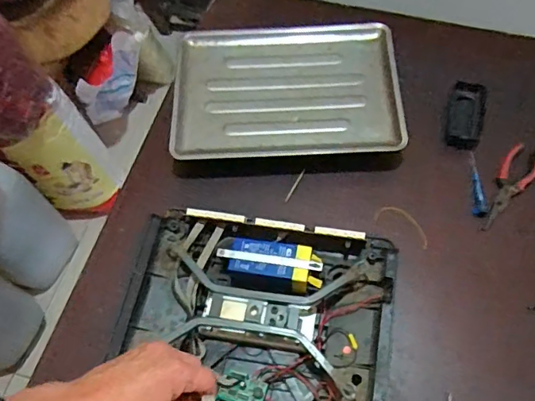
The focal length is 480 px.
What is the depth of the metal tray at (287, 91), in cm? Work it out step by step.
Edge pixels: (172, 99), (400, 89)
Real span ≈ 35.9 cm
Apparent span = √((400 − 172)² + (99 − 89)²) = 228 px
Distance = focal length × real span / apparent span = 480 × 35.9 / 228 = 75.6 cm
